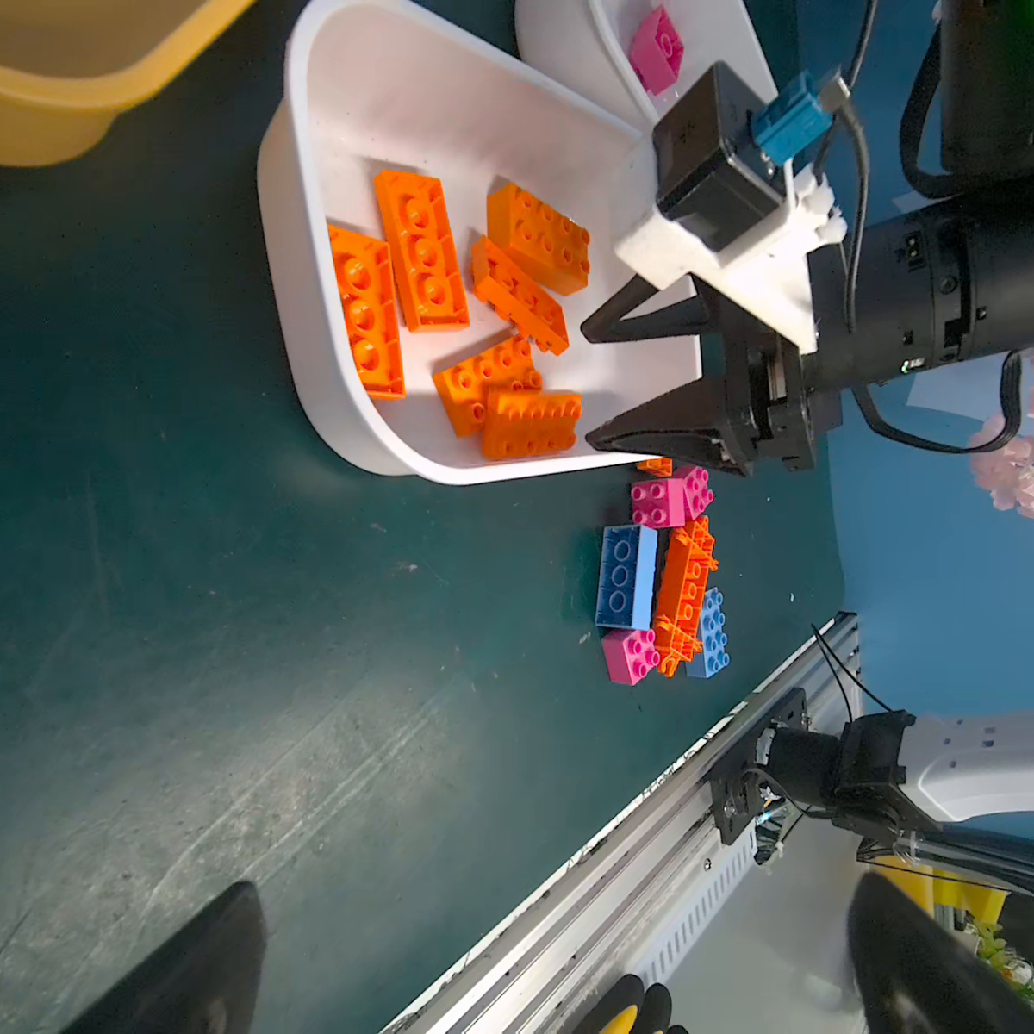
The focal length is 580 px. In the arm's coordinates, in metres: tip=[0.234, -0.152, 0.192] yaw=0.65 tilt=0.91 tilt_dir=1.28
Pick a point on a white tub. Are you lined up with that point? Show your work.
White tub: pixel (403, 95)
Where the gripper would land if lowered vertically: (207, 722)
Error right in the picture ≈ 0.063 m
Error up in the picture ≈ 0.243 m
Picture right, in the arm's axes = (cos(yaw), sin(yaw)) = (cos(0.65), sin(0.65)) = (0.796, 0.605)
Picture up, in the arm's axes = (-sin(yaw), cos(yaw)) = (-0.605, 0.796)
Move = error right · picture right + error up · picture up = 0.063 · (0.796, 0.605) + 0.243 · (-0.605, 0.796) = (-0.097, 0.232) m
Goal = tip + move = (0.234, -0.152) + (-0.097, 0.232) = (0.137, 0.080) m
Length of the move = √((-0.097)² + 0.232²) = 0.251 m
Lined up (within 0.02 m)? 0.251 ≥ 0.02, so no
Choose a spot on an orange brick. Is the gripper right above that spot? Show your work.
Orange brick: pixel (408, 196)
Where the gripper would land if lowered vertically: (207, 722)
Error right in the picture ≈ 0.076 m
Error up in the picture ≈ 0.216 m
Picture right, in the arm's axes = (cos(yaw), sin(yaw)) = (cos(0.65), sin(0.65)) = (0.796, 0.605)
Picture up, in the arm's axes = (-sin(yaw), cos(yaw)) = (-0.605, 0.796)
Move = error right · picture right + error up · picture up = 0.076 · (0.796, 0.605) + 0.216 · (-0.605, 0.796) = (-0.070, 0.218) m
Goal = tip + move = (0.234, -0.152) + (-0.070, 0.218) = (0.164, 0.066) m
Length of the move = √((-0.070)² + 0.218²) = 0.229 m
Lined up (within 0.02 m)? 0.229 ≥ 0.02, so no
